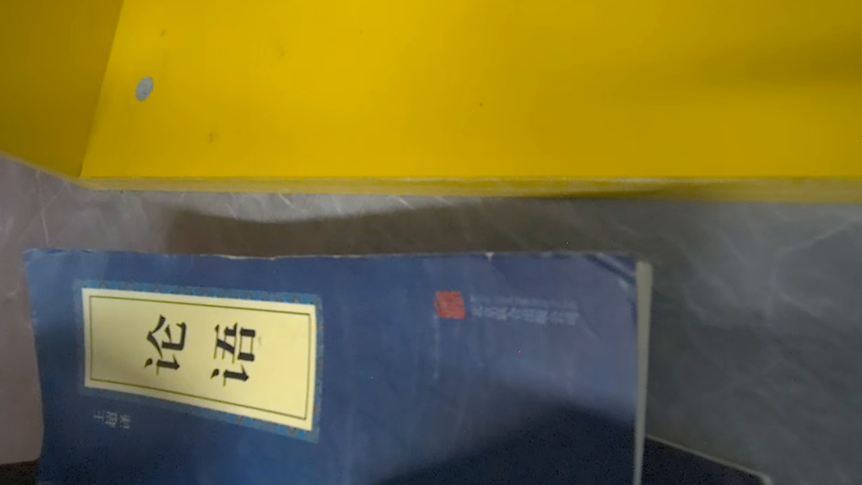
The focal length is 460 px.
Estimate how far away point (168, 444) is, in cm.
13.2
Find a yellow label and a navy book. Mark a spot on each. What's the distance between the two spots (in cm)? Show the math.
Yellow label: at (223, 354), depth ≈ 12.5 cm
Navy book: at (394, 413), depth ≈ 10.1 cm
Offset in the image plane ≈ 5.2 cm
Depth offset = 12.5 − 10.1 = 2.4 cm
Distance = √(offset in the image plane² + depth offset²) = √(5.2² + 2.4²) = 5.7 cm
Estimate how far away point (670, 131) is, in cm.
10.6
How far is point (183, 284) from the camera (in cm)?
13.1
